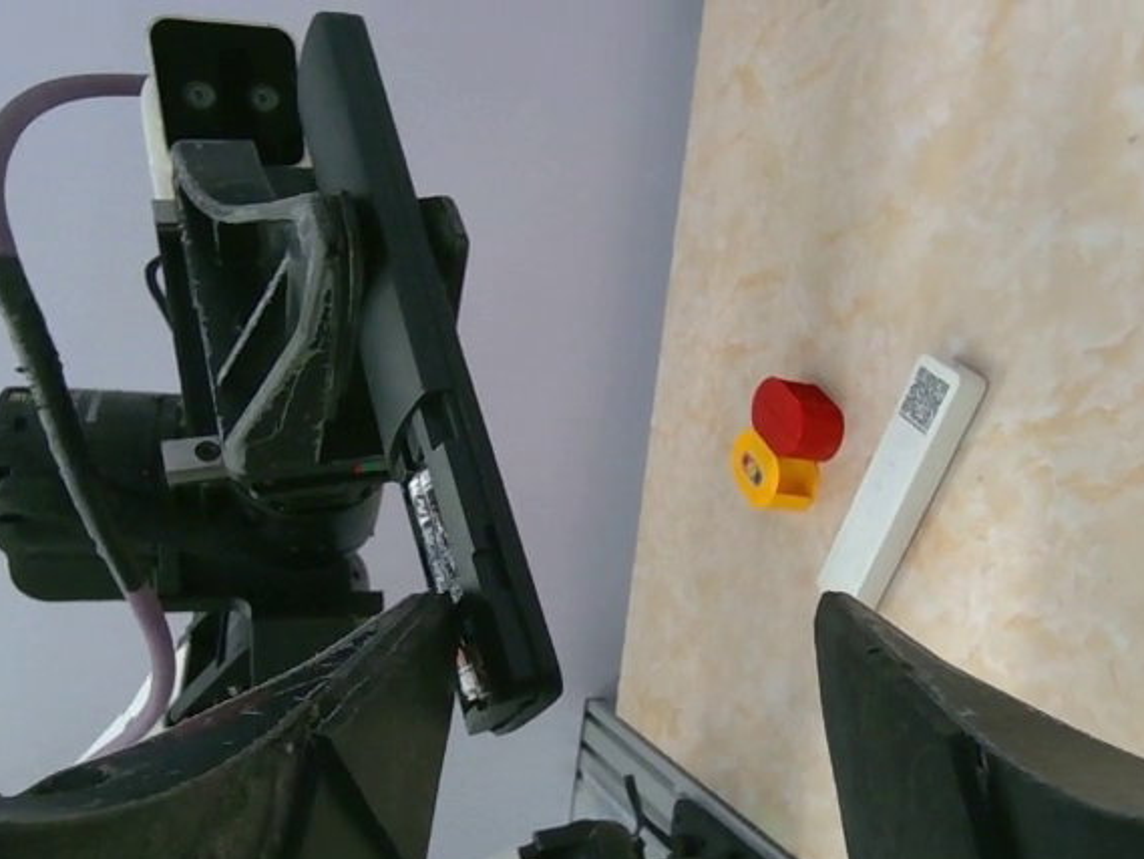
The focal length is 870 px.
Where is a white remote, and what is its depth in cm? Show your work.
Pixel: (945, 387)
Edges: (869, 468), (933, 498)
Size in the image = √((933 - 869)² + (498 - 468)²) = 71 px
Actual size ≈ 3.7 cm
Depth = focal length · actual size / size in the image = 870 · 3.7 / 71 = 45.3 cm
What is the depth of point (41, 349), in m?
0.23
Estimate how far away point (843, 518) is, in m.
0.53
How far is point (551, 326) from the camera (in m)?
0.80
